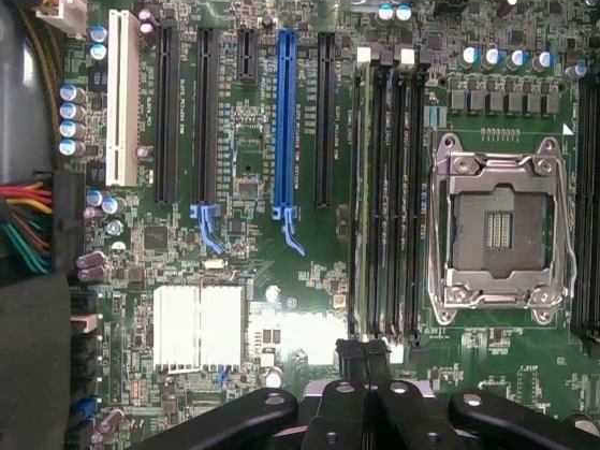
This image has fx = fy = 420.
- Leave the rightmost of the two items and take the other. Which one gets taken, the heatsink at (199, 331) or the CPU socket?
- the heatsink
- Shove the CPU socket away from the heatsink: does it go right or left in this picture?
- right
